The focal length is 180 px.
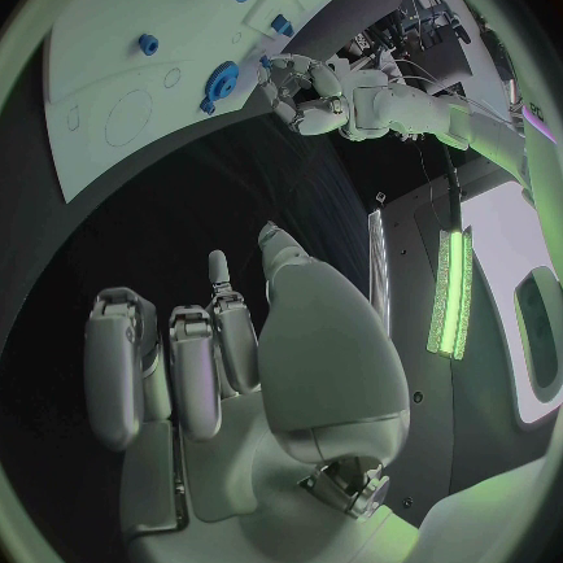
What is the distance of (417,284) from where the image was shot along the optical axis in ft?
5.310

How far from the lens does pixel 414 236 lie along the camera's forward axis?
76.17 inches

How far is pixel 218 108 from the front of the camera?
277 mm

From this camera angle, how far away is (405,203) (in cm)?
235.2

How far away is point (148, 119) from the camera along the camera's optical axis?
149mm

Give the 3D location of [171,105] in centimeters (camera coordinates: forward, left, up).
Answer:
(16.6, 14.6, 19.8)

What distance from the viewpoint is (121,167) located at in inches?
6.56

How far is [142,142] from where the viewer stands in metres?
0.168

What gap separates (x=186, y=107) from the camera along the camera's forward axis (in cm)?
19.4

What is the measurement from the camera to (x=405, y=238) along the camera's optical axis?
2048 millimetres
